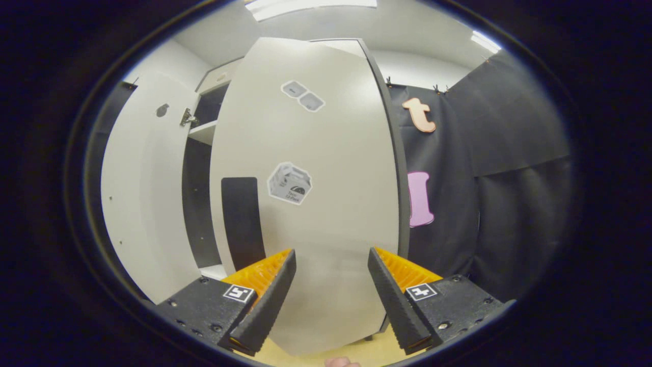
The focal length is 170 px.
Operator: Estimate how far from the lens the spot at (398, 277) is. Use cm. Answer in a sentence.
Robot: The distance between the camera and the spot at (398, 277) comes out to 9.4 centimeters.
Operator: the spot at (460, 160) further than 29 centimeters from cam
Write 1 for yes and 0 for no.
Robot: 1
Operator: between the spot at (466, 204) and the spot at (309, 65) which is further from camera
Use a full sentence.
Robot: Of the spot at (466, 204) and the spot at (309, 65), the one farther from the camera is the spot at (466, 204).
